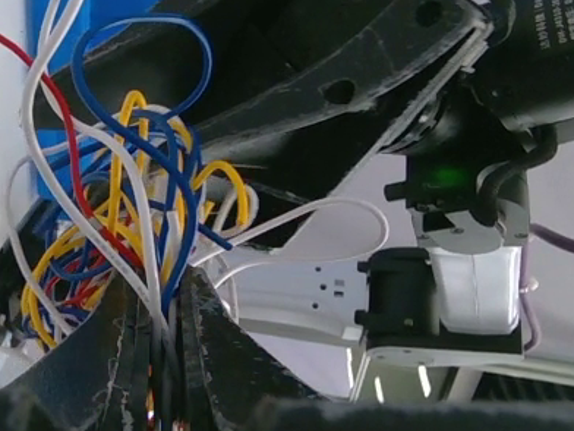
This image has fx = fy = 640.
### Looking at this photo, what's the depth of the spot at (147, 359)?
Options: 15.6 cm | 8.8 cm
8.8 cm

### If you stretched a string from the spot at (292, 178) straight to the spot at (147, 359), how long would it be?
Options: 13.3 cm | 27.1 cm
13.3 cm

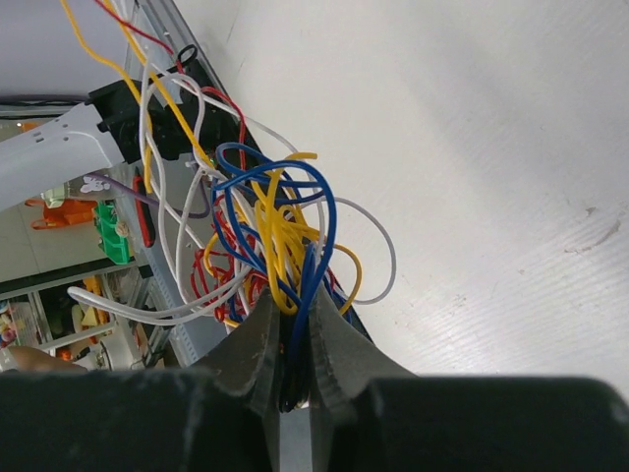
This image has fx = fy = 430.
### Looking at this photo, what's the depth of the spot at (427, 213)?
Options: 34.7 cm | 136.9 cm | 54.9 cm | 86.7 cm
34.7 cm

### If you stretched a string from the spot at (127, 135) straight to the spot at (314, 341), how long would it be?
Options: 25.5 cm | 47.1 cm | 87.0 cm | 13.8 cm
47.1 cm

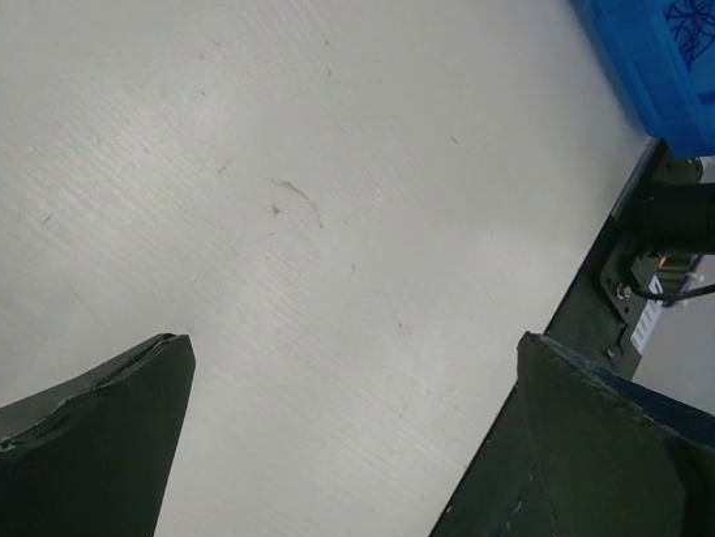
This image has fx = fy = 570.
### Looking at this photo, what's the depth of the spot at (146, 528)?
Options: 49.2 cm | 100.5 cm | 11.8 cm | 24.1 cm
11.8 cm

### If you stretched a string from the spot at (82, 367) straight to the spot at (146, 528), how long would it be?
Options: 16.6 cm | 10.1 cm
16.6 cm

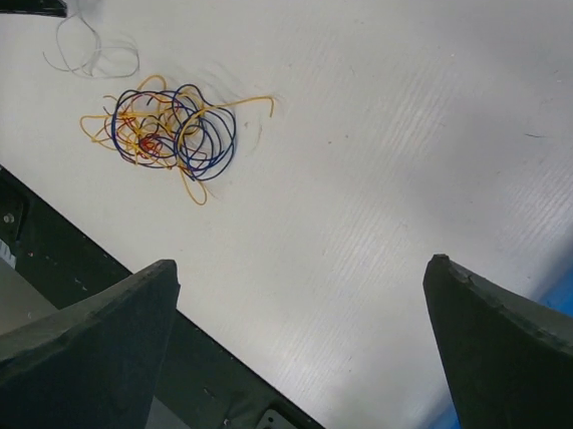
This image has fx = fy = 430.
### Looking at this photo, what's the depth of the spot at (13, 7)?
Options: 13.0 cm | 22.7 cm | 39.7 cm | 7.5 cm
39.7 cm

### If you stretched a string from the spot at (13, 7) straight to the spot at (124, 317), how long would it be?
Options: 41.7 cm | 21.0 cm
41.7 cm

